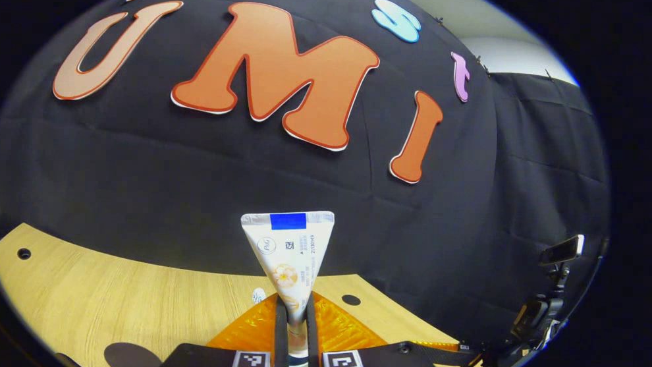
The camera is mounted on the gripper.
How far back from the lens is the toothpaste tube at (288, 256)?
10.5 centimetres
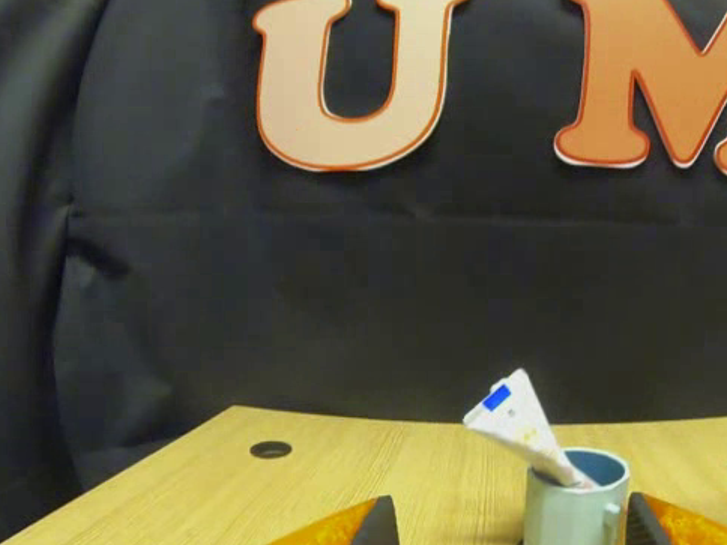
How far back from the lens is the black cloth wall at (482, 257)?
57.3 centimetres
